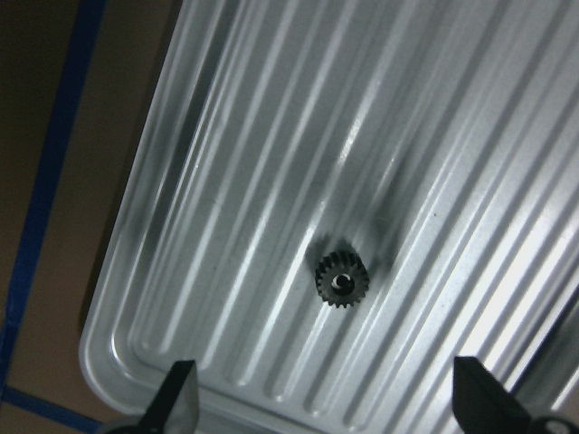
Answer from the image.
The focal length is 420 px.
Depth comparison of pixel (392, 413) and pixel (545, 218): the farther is pixel (392, 413).
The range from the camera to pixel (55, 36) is 16.5 cm.
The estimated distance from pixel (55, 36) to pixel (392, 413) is 21.7 cm.
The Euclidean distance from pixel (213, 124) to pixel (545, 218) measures 13.9 cm.
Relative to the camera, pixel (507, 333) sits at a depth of 18.3 cm.
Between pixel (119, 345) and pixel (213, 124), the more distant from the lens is pixel (119, 345).
